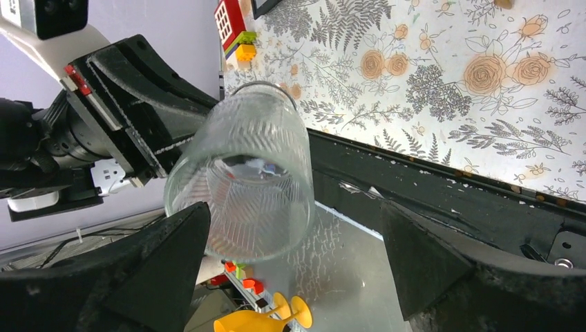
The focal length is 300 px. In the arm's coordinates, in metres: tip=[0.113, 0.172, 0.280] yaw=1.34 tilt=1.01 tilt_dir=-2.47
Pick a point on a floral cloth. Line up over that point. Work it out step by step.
Floral cloth: at (440, 79)
Where the gripper would land: (294, 206)
Error right in the image ≈ -0.074 m (measured in the arm's xy plane; from this camera angle, the point appears right of the landing spot)
Error up in the image ≈ 0.053 m
Image right, in the arm's axes = (cos(yaw), sin(yaw)) = (cos(1.34), sin(1.34)) = (0.229, 0.973)
Image up, in the arm's axes = (-sin(yaw), cos(yaw)) = (-0.973, 0.229)
Move = error right × image right + error up × image up = -0.074 × (0.229, 0.973) + 0.053 × (-0.973, 0.229) = (-0.069, -0.060) m
Goal = tip + move = (0.113, 0.172) + (-0.069, -0.060) = (0.044, 0.112) m
Distance to move = √((-0.069)² + (-0.060)²) = 0.091 m
Lined up before moving (within 0.02 m)? 0.091 ≥ 0.02, so no
